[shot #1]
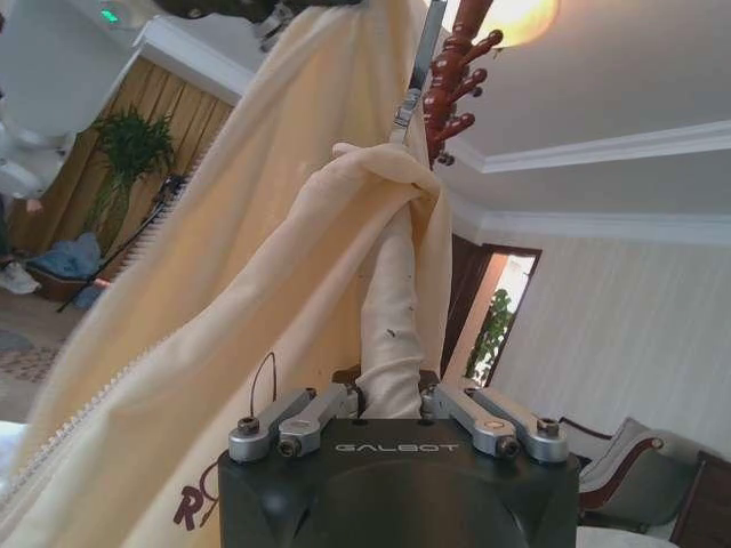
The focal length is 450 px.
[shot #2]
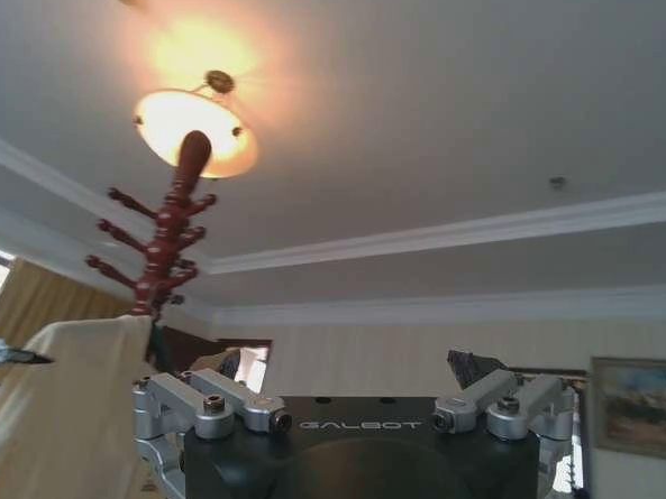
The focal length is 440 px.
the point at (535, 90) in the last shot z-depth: 1.91 metres.
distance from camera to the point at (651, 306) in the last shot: 3.08 metres.
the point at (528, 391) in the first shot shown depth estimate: 4.20 metres.
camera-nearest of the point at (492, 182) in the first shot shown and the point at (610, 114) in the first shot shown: The point at (610, 114) in the first shot shown.
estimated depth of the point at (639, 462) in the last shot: 2.75 metres.
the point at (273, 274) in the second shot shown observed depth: 4.11 metres.
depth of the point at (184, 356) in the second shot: 5.02 metres.
